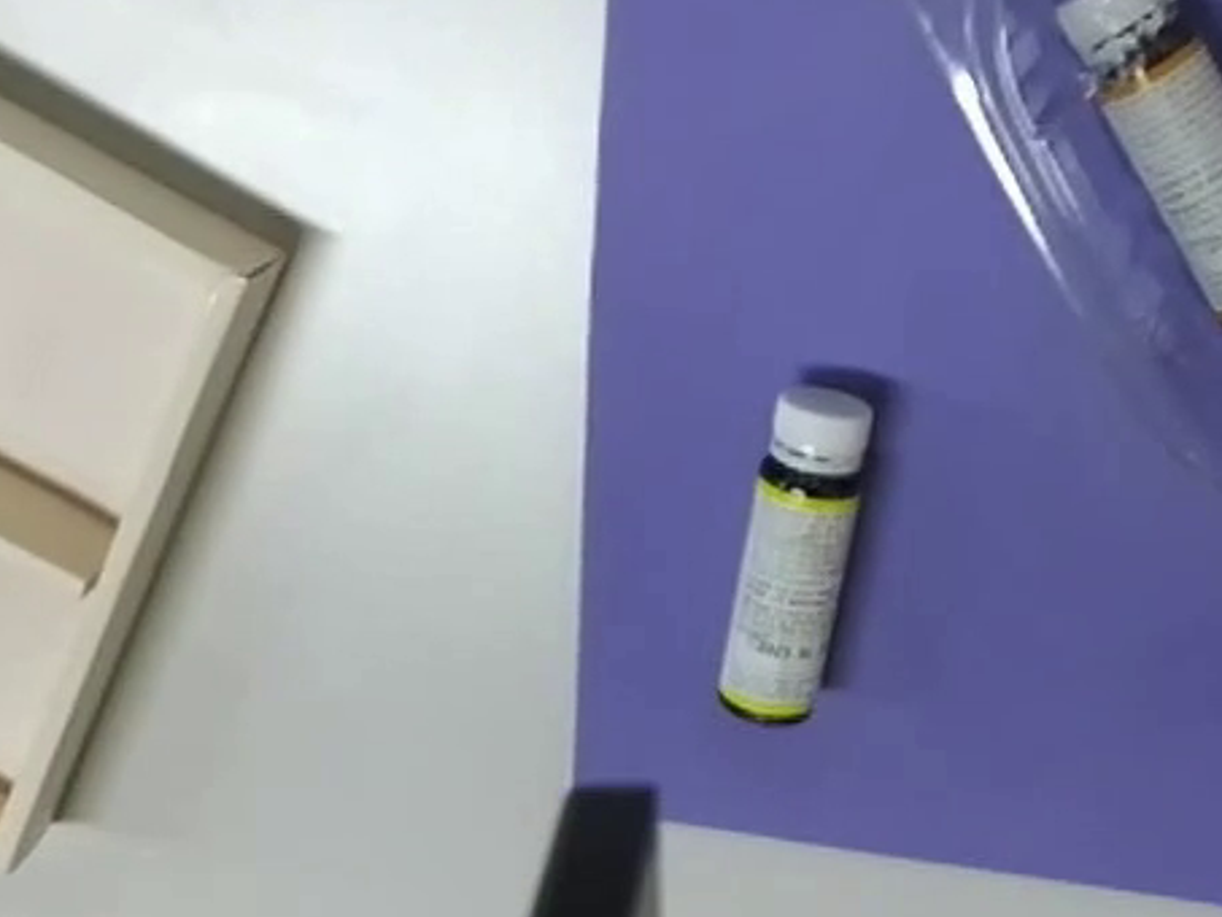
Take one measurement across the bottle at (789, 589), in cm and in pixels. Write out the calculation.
Real span ≈ 8.1 cm
Opposite edges: (765, 720), (828, 386)
Apparent span = √((828 - 765)² + (720 - 386)²) = 340 px
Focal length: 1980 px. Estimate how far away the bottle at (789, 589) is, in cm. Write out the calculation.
Distance from the camera = focal length × real span / apparent span = 1980 × 8.1 / 340 = 47.2 cm
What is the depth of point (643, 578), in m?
0.48
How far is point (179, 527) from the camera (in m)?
0.49
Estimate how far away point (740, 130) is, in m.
0.44
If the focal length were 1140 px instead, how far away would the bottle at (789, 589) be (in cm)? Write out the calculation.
Distance from the camera = focal length × real span / apparent span = 1140 × 8.1 / 340 = 27.2 cm
